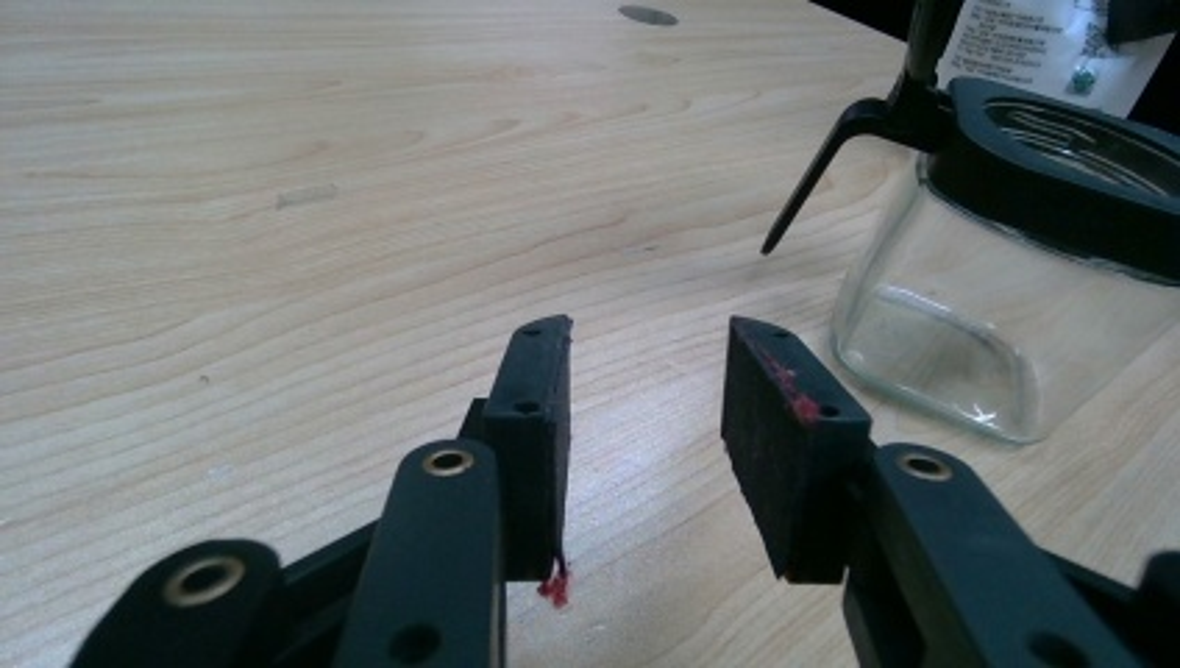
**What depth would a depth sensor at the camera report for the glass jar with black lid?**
The camera is 151 millimetres from the glass jar with black lid.

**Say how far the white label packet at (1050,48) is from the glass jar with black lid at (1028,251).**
Close to 218 millimetres.

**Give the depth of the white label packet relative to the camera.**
It's roughly 293 millimetres from the lens.

